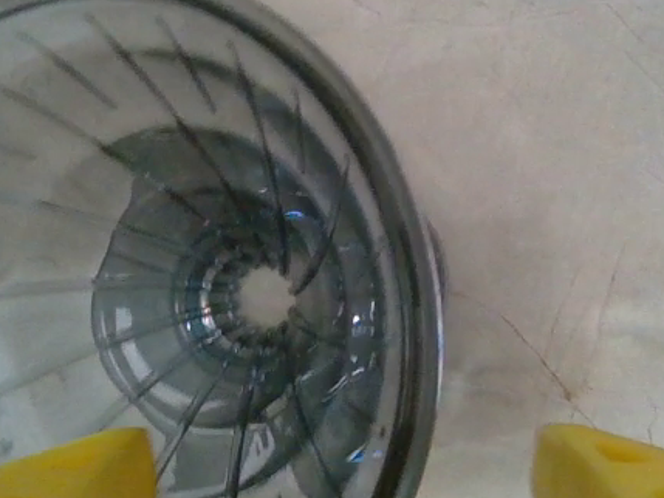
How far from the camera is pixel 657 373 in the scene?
14.1 centimetres

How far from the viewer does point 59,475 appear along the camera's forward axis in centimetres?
7.6

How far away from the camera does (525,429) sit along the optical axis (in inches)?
5.84

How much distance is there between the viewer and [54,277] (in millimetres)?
155

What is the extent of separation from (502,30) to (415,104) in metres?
0.028

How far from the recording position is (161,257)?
155 millimetres

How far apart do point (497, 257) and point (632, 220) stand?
0.032m

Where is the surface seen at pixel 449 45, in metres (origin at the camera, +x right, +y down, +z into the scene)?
(0.030, -0.052, 0.154)

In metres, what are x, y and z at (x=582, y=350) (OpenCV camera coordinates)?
(0.060, 0.024, 0.145)

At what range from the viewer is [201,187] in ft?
0.477

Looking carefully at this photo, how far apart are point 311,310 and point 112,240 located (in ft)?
0.177

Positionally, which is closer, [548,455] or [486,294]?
[548,455]

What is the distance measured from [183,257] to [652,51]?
12.5 cm

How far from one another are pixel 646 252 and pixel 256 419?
0.106m

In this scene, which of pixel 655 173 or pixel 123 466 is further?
pixel 655 173

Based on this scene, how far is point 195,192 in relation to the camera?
14.7 cm

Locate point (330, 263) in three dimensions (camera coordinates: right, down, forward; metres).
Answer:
(0.000, 0.003, 0.142)

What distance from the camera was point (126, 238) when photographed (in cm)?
15.4

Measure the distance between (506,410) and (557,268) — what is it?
37 millimetres

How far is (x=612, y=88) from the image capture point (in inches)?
5.69

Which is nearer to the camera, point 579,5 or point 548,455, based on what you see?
point 548,455
